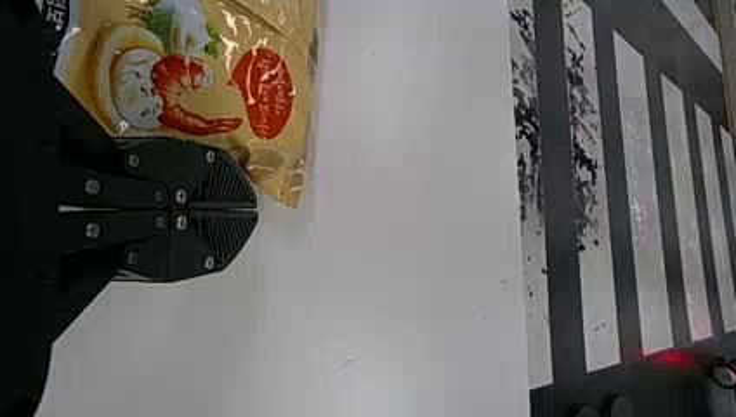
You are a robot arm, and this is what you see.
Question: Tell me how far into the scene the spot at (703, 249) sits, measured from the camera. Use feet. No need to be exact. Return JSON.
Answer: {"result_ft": 11}

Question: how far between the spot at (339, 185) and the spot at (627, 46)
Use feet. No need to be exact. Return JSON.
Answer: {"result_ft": 11}

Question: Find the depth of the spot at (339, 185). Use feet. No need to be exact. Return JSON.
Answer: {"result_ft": 1}

